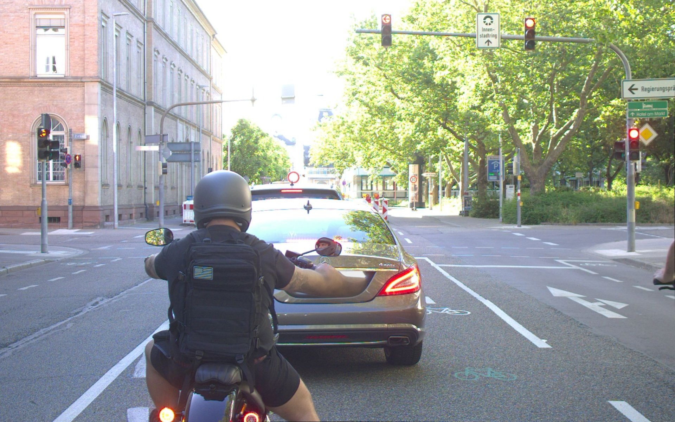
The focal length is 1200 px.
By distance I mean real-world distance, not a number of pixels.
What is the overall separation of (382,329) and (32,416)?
2.69 meters

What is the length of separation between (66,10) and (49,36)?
1.27 m

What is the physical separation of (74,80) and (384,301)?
4073 cm

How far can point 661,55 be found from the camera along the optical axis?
49.8 meters

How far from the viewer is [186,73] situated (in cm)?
7050

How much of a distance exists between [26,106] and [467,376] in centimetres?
4106

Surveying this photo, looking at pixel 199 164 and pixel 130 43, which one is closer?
pixel 130 43

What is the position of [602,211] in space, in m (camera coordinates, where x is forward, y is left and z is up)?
(52.65, -11.66, -0.22)

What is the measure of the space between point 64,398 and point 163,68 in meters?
52.9

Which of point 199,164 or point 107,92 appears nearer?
point 107,92

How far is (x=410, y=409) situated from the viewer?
8.53m

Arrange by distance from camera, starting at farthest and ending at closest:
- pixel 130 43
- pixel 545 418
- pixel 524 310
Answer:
1. pixel 130 43
2. pixel 524 310
3. pixel 545 418

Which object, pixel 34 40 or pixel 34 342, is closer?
pixel 34 342

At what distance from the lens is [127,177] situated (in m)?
48.7

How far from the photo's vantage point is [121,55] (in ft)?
168

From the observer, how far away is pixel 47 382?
978 centimetres

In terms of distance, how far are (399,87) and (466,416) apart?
68736 millimetres

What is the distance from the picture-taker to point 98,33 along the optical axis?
4821cm

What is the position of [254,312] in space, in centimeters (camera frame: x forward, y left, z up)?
(491, 33, -43)

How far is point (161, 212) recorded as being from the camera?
60.6m

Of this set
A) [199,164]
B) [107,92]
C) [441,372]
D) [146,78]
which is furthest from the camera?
[199,164]

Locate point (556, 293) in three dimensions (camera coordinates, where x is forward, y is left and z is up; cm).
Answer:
(1847, -339, -131)

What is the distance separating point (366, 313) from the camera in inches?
368
